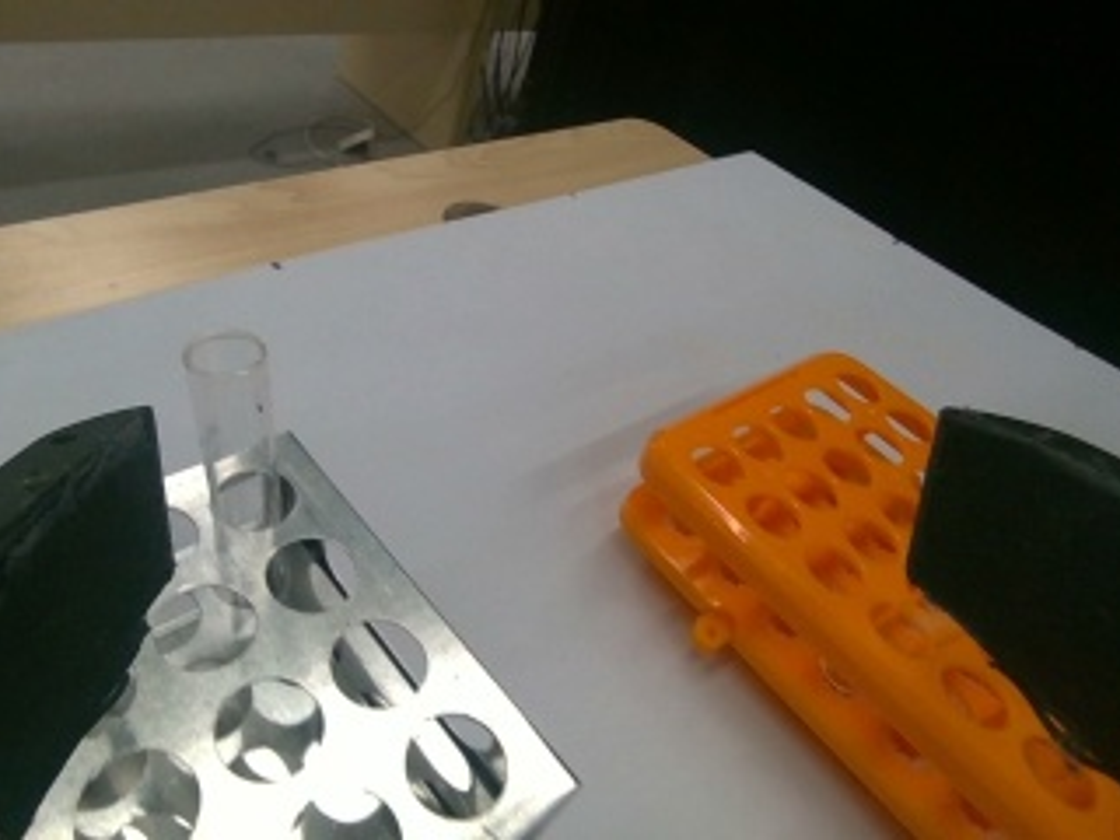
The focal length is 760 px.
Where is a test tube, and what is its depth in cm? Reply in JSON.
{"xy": [239, 509], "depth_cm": 16.3}
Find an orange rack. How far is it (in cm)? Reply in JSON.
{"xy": [771, 516], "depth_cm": 23.6}
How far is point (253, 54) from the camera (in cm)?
221.4
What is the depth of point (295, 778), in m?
0.126
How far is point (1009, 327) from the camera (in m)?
0.447
